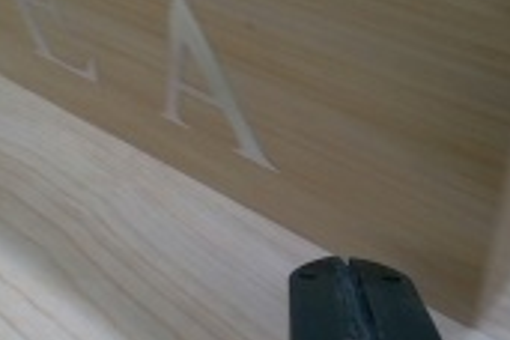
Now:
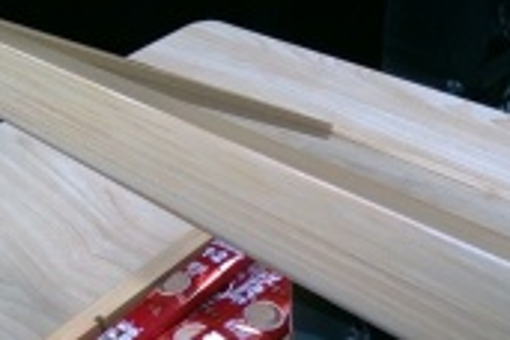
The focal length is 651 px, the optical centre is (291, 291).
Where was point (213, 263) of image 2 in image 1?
out of view
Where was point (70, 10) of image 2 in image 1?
out of view
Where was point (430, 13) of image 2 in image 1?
out of view
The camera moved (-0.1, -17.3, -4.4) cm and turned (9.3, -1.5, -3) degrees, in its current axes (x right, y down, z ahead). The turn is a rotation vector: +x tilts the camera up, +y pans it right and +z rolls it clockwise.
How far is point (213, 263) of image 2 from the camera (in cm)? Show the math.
Same point in image 1: out of view, so can't triangulate
Depth by eye ≈ 27.6 cm
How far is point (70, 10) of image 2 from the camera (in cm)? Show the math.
Same point in image 1: out of view, so can't triangulate
Depth by eye ≈ 106.0 cm
